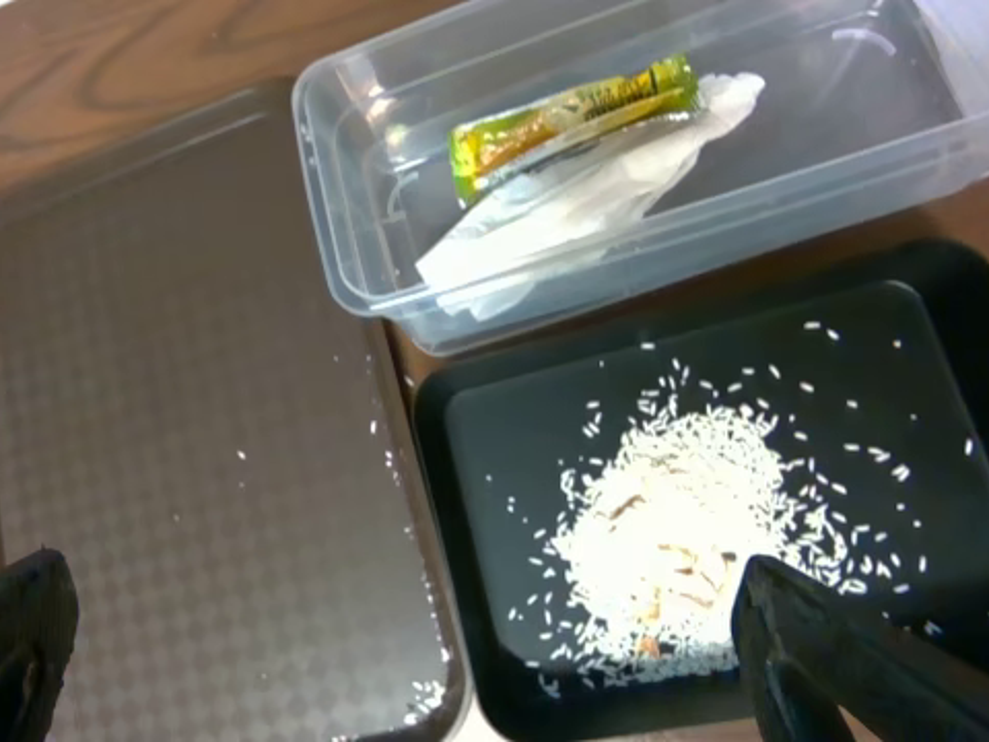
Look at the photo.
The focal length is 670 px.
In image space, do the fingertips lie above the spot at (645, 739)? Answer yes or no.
yes

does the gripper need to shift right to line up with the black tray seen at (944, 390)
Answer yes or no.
yes

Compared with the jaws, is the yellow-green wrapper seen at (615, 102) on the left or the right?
right

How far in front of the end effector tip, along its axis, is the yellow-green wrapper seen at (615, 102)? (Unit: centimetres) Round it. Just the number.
31

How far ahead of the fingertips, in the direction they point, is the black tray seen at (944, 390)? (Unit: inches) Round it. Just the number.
9

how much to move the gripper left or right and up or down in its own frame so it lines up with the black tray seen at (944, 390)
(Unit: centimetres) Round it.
right: 26, down: 7

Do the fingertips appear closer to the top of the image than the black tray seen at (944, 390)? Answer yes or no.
no

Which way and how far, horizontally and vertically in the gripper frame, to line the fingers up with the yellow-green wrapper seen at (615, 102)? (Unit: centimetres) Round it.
right: 11, up: 5

